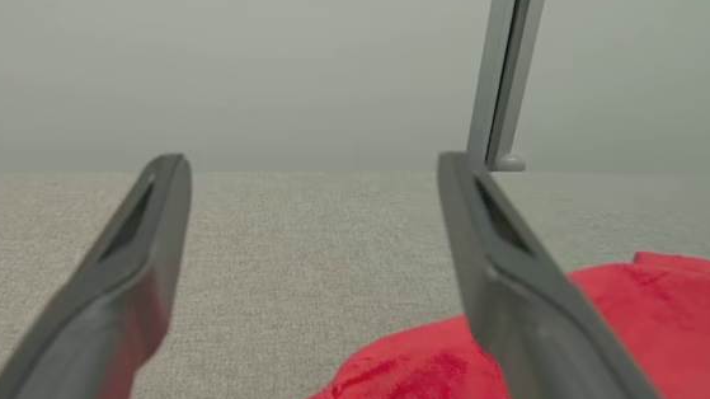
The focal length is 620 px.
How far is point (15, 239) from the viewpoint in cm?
38.2

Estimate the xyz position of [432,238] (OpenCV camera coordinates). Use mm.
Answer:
(49, 24, 411)

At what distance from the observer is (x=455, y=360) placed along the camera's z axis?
213 millimetres

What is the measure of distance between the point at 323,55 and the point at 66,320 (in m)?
0.67

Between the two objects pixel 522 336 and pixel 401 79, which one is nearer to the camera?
pixel 522 336

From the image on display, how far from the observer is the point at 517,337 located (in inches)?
3.03

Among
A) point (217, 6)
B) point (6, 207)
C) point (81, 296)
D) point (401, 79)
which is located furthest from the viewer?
point (401, 79)

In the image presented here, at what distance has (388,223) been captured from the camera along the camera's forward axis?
424 mm

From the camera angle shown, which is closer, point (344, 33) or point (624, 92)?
point (344, 33)

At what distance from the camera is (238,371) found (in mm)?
297

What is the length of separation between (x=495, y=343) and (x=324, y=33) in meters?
0.66

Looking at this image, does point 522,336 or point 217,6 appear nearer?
point 522,336

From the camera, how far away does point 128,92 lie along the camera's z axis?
708mm

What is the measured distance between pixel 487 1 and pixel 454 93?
0.12 meters

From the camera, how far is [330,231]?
40.9cm

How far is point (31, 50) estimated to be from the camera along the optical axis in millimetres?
666

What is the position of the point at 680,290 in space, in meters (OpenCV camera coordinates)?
(0.128, 0.035, 0.255)

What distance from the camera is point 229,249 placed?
0.38 m

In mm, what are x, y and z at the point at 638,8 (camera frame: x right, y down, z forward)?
(347, -234, 753)

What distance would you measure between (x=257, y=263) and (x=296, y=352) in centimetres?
7.7

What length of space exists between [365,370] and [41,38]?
60.9cm

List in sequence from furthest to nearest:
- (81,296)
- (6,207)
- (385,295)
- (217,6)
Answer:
1. (217,6)
2. (6,207)
3. (385,295)
4. (81,296)

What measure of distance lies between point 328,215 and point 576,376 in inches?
14.32
